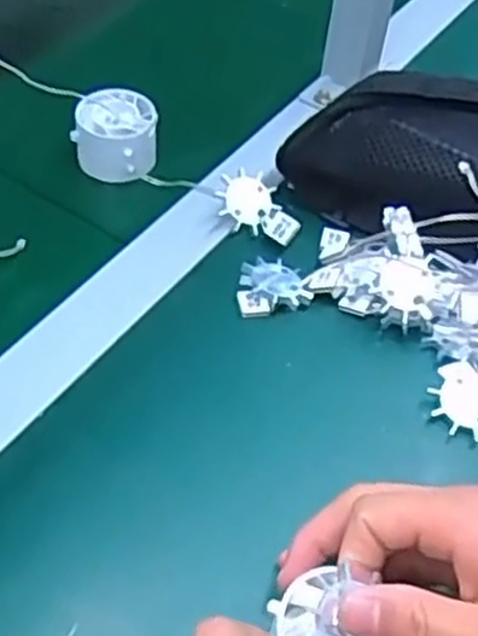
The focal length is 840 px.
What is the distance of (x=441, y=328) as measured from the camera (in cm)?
46.2

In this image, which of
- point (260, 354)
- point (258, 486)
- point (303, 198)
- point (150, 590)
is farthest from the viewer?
point (303, 198)

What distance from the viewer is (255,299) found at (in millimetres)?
463

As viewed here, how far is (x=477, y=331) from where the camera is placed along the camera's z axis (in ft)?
1.509

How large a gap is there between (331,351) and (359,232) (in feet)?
0.279

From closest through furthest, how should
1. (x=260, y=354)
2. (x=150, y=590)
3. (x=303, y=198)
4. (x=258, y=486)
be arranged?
(x=150, y=590) < (x=258, y=486) < (x=260, y=354) < (x=303, y=198)

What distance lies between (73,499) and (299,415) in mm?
123

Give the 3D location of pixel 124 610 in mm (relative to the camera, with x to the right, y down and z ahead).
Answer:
(-49, 127, 363)

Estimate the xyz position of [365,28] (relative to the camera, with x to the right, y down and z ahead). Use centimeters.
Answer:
(9.0, -20.8, 61.2)

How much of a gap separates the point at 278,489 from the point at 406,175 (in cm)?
19.1

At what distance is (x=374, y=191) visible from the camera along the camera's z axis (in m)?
0.495

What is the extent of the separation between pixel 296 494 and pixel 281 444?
0.027 meters

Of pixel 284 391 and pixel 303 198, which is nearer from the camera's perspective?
pixel 284 391

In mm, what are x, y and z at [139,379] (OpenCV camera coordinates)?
(-52, 32, 435)

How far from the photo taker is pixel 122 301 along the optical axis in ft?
1.518

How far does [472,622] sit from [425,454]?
137 mm

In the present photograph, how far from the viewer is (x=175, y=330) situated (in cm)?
45.2

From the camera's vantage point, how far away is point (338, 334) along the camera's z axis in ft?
1.528

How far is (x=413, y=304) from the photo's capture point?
1.475 ft

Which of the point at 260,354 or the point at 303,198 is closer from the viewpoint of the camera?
the point at 260,354

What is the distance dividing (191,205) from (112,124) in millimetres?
71

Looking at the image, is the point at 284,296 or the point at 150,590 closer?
the point at 150,590

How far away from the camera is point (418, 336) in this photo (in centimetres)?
46.1
